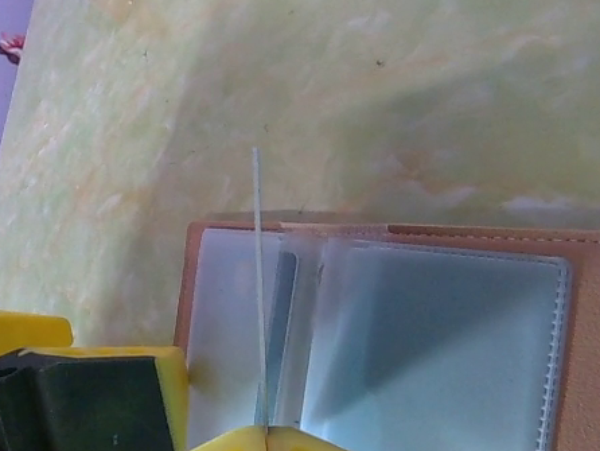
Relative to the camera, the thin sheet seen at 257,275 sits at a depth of 0.170 meters.
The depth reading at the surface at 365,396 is 0.139 meters.
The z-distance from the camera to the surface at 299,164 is 0.187 meters.
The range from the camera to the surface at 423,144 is 0.152 meters.
